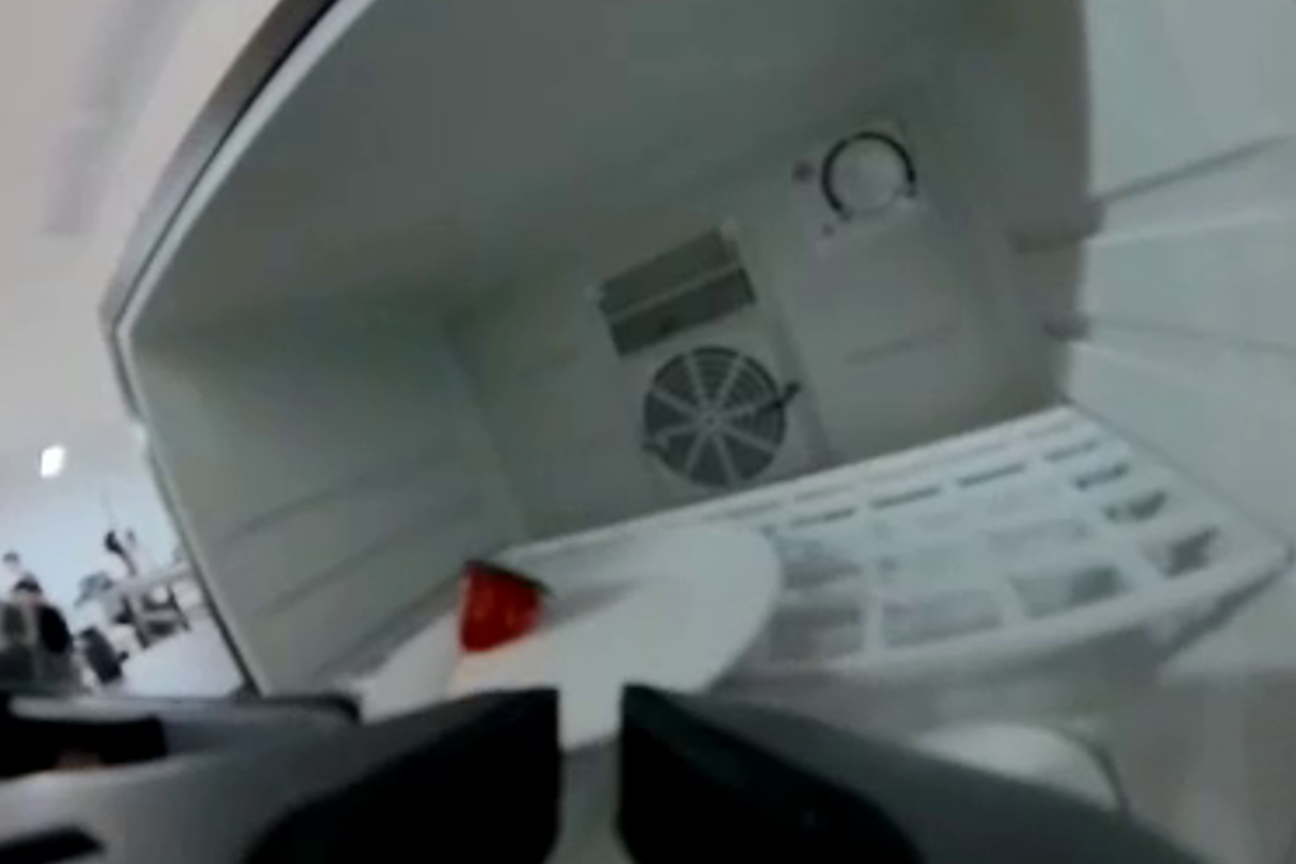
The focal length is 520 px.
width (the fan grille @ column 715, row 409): 8 centimeters.
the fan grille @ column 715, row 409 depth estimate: 29 centimeters.
